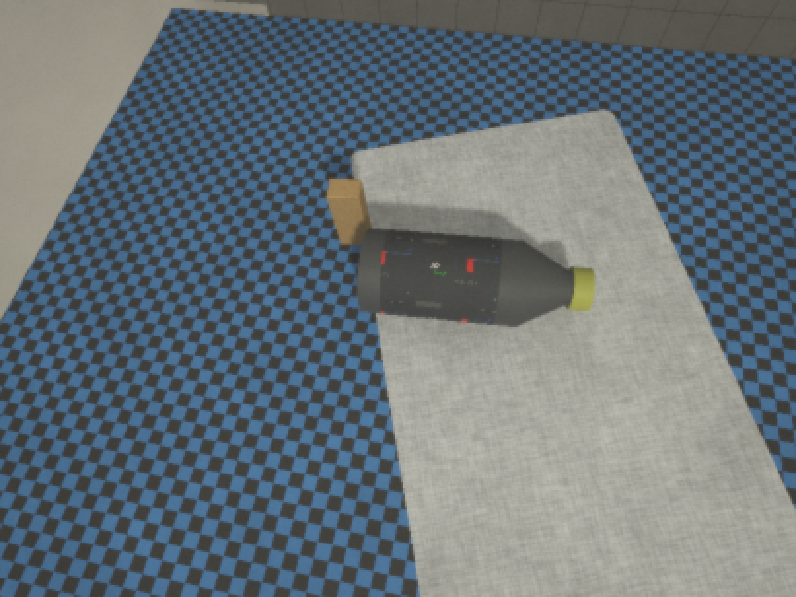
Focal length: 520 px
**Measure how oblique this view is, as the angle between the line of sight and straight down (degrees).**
Approximately 25 deg

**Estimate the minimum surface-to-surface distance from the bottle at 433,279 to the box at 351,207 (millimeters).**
Approximately 10 millimeters

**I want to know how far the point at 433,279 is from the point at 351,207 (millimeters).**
Approximately 83 millimeters

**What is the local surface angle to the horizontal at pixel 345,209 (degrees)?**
Approximately 90 deg

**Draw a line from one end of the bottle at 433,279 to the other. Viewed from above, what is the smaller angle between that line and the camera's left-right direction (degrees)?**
Approximately 8 deg

